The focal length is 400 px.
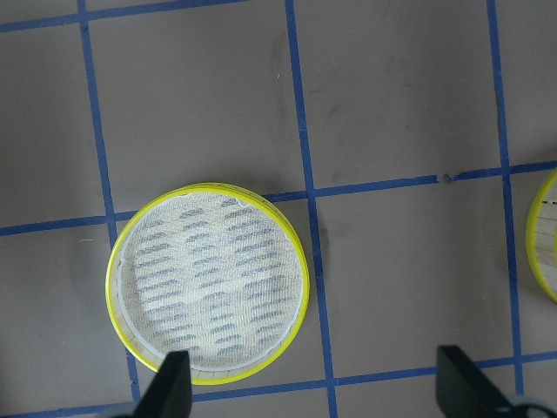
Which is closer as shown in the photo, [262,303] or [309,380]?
[262,303]

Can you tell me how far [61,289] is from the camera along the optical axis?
497mm

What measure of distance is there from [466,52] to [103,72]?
43.1cm

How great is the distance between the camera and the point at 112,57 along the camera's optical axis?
18.66 inches

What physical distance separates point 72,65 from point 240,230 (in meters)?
0.28

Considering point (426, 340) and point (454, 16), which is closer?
point (454, 16)

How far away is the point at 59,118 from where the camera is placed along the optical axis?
480mm

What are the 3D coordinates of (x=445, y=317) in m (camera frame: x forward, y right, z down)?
(0.502, 0.201, 0.139)

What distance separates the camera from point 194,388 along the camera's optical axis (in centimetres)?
50.8

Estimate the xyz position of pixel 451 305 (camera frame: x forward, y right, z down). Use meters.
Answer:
(0.500, 0.209, 0.123)

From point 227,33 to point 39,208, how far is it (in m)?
0.31

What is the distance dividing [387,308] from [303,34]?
13.67 inches

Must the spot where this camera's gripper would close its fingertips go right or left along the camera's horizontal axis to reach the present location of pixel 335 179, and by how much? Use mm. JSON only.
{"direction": "right", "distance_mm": 52}

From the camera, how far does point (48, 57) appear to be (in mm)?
474

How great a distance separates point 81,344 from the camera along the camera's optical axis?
1.650 feet

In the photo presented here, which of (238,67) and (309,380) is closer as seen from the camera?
(238,67)

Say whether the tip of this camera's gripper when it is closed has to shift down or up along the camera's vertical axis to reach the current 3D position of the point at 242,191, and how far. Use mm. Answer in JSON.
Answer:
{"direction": "up", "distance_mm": 78}

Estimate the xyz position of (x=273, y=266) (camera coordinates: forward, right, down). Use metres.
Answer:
(0.465, -0.012, 0.070)

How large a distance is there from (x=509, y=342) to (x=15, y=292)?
2.039 ft

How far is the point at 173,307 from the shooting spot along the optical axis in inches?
18.52

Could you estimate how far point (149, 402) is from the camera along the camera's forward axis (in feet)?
0.37

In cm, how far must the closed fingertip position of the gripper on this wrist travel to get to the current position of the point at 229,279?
31.9

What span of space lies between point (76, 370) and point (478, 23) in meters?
0.65

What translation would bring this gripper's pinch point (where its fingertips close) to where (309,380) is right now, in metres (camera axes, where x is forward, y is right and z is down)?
(0.348, 0.022, 0.160)

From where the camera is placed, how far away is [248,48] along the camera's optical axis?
0.47 m
